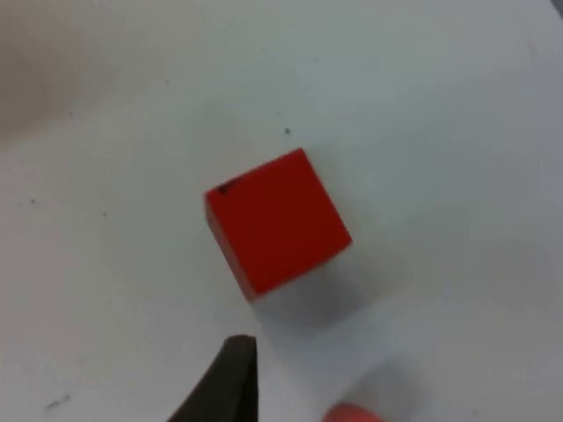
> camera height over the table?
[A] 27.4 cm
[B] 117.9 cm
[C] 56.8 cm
A
